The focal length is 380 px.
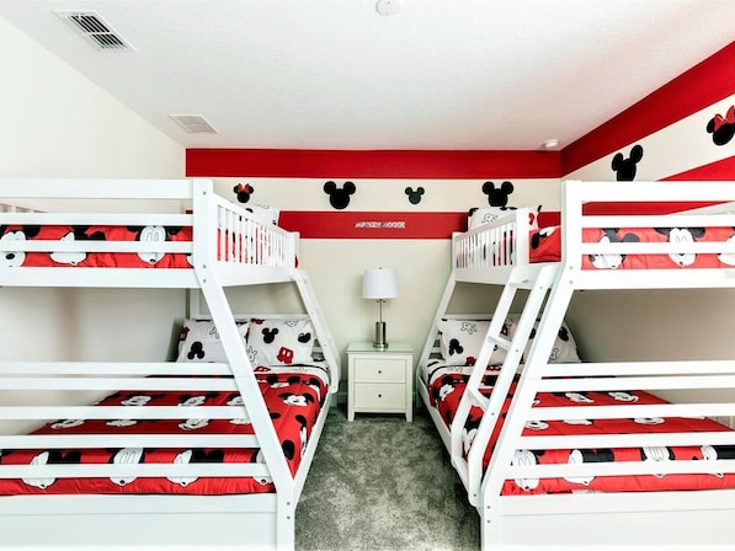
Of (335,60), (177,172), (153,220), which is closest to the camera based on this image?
(153,220)

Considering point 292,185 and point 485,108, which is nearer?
point 485,108

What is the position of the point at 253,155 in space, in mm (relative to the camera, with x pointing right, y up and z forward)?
(-991, 1041, 3358)

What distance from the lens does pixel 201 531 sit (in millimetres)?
1533

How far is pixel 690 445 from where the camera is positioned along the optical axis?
1543mm

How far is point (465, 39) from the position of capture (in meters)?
1.80

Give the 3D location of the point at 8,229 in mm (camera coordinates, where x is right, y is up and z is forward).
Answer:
(-1362, 175, 1487)

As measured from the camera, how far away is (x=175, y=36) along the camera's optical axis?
1815mm

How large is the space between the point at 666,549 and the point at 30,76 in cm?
349

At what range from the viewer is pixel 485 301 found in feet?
11.1

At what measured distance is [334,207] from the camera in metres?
3.37

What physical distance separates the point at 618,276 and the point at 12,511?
2.50 m

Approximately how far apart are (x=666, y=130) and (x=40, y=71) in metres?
3.38

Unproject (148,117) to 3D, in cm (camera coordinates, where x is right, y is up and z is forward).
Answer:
(-153, 111, 273)

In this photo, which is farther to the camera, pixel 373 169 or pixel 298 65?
pixel 373 169

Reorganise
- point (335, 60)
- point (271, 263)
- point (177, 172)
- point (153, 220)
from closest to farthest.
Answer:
point (153, 220) < point (335, 60) < point (271, 263) < point (177, 172)

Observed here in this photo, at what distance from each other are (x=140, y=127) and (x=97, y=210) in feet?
2.34

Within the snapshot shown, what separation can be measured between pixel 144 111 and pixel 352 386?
8.05ft

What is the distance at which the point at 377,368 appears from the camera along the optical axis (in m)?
3.01

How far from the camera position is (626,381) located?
1.45m

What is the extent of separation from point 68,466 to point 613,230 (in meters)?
2.30

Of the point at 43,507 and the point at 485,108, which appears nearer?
the point at 43,507

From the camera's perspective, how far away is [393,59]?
1.96 m
